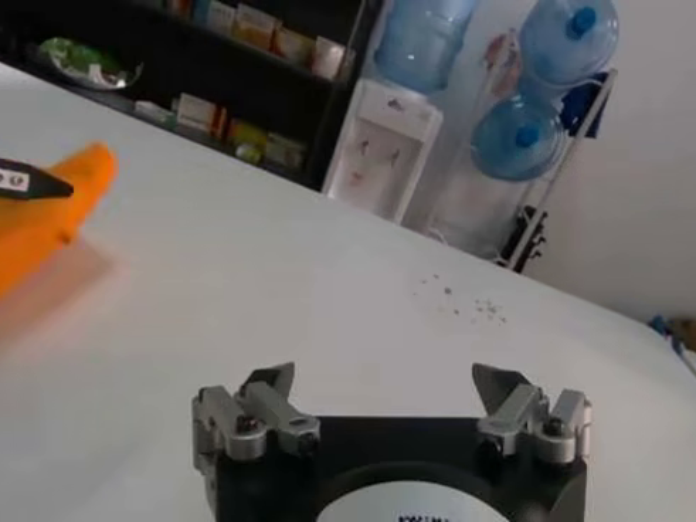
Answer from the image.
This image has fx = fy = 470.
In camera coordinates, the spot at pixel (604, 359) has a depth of 526 millimetres.
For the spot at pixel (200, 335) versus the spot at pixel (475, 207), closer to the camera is the spot at pixel (200, 335).
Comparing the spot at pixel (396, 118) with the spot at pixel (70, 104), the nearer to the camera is the spot at pixel (70, 104).
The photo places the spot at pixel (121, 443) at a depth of 246 millimetres.
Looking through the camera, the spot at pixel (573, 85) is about 1389 millimetres away.
